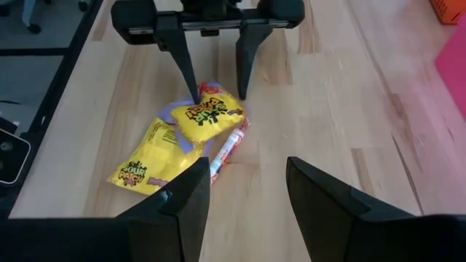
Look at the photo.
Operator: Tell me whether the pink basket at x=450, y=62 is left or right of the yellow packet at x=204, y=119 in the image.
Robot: right
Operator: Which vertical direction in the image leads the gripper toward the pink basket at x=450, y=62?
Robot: up
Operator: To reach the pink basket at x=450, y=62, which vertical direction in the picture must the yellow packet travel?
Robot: up
